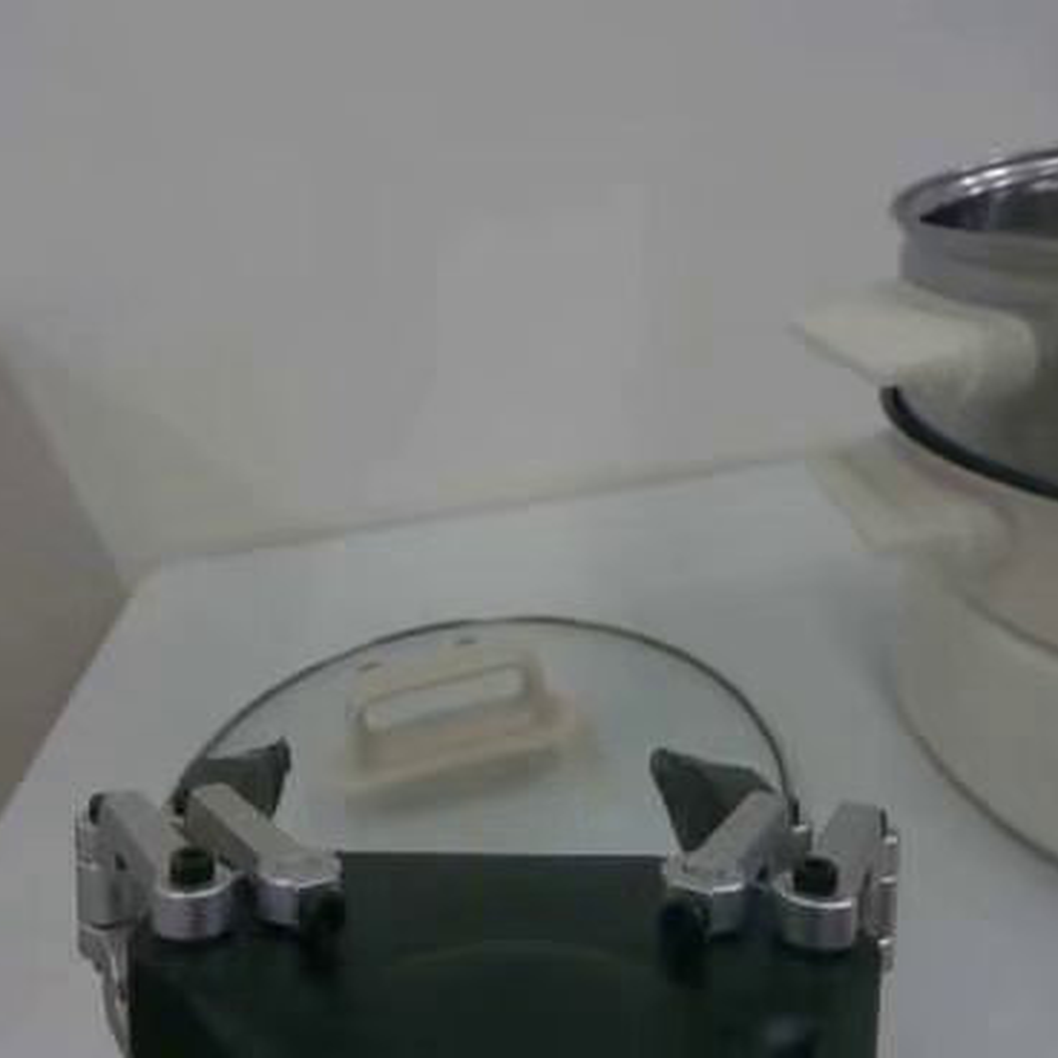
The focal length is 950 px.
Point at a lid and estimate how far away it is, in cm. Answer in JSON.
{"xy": [472, 731], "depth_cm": 41.2}
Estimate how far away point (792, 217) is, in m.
0.609
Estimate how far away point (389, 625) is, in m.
0.571
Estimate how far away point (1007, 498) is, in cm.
29.2
